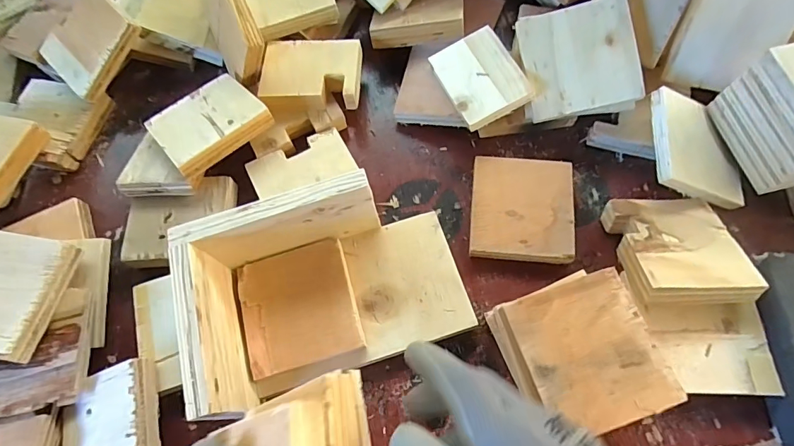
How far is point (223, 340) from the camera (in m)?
0.277
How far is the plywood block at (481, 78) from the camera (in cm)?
39.6
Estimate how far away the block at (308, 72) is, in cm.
41.9
